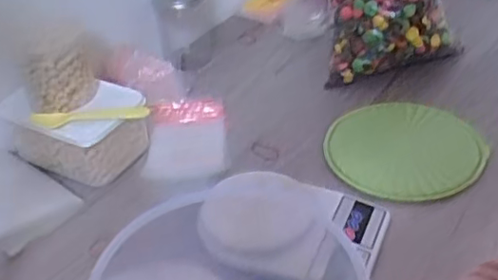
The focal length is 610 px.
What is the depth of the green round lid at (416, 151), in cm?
84.1
